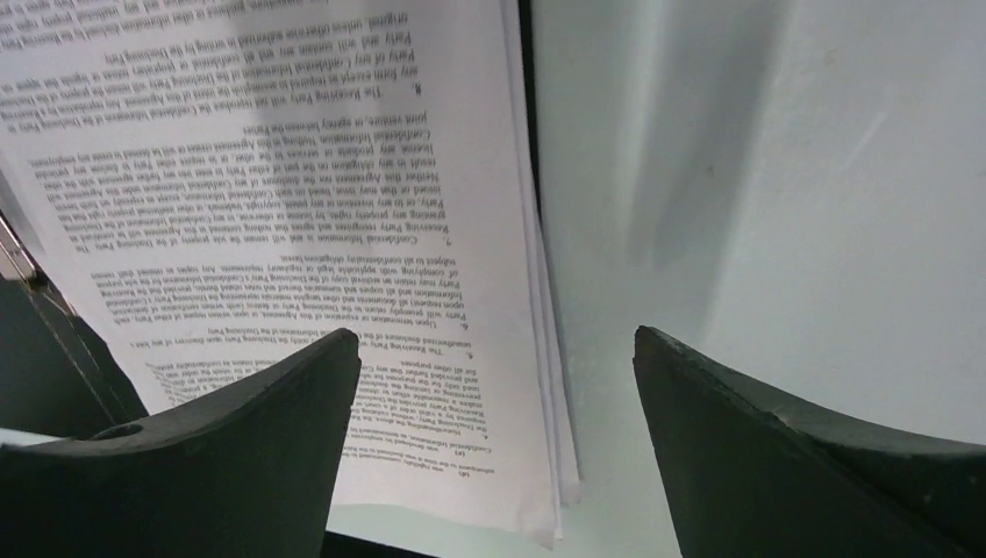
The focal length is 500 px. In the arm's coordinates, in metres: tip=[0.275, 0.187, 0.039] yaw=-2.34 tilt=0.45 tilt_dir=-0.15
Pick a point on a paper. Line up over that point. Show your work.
Paper: pixel (262, 169)
Going straight down, the gripper lands at: (518, 291)
Gap right in the picture ≈ -0.089 m
Gap up in the picture ≈ 0.038 m
Picture right, in the arm's axes = (cos(yaw), sin(yaw)) = (cos(-2.34), sin(-2.34)) = (-0.696, -0.718)
Picture up, in the arm's axes = (-sin(yaw), cos(yaw)) = (0.718, -0.696)
Move = gap right × picture right + gap up × picture up = -0.089 × (-0.696, -0.718) + 0.038 × (0.718, -0.696) = (0.089, 0.037) m
New position = tip + move = (0.275, 0.187) + (0.089, 0.037) = (0.364, 0.224) m
Distance to move = √(0.089² + 0.037²) = 0.096 m
Already lined up (within 0.02 m)? 0.096 ≥ 0.02, so no
